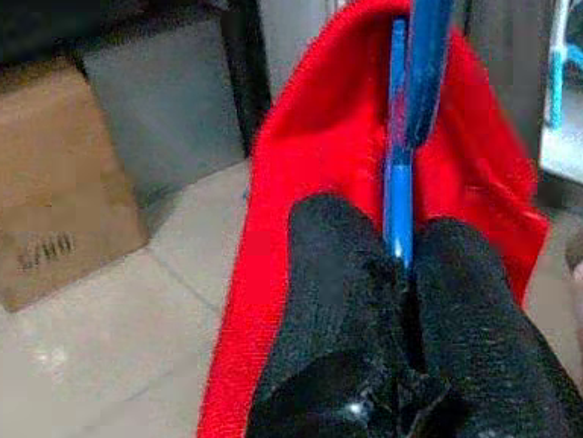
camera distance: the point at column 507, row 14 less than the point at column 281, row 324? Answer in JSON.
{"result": false}
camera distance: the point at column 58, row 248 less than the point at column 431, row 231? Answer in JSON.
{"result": false}
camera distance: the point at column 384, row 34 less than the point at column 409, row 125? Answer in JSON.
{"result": false}
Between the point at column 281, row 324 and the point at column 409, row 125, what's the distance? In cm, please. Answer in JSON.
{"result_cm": 3.3}
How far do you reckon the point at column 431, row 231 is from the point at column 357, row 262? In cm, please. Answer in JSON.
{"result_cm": 1.8}
